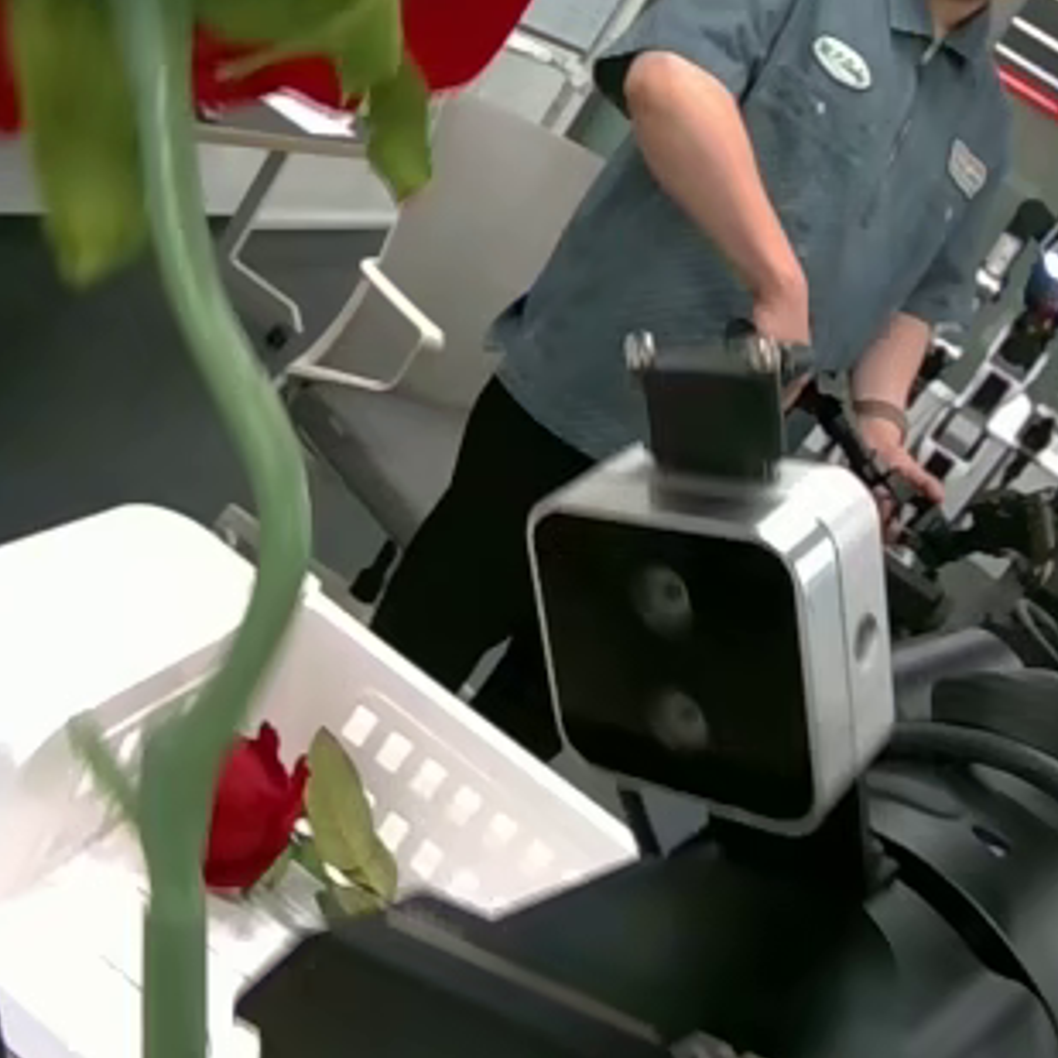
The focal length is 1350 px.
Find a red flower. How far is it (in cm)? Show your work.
Position in the image: (255, 813)
Edges: (241, 892), (273, 731)
Size in pixels = sqrt((273 - 241)**2 + (892 - 731)**2) = 164 px
Physical size ~ 8.1 cm
Depth = focal length * physical size / size in pixels = 1350 * 8.1 / 164 = 66.7 cm
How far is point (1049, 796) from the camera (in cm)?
24.4
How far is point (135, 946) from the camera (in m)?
0.620
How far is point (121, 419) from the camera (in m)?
2.648
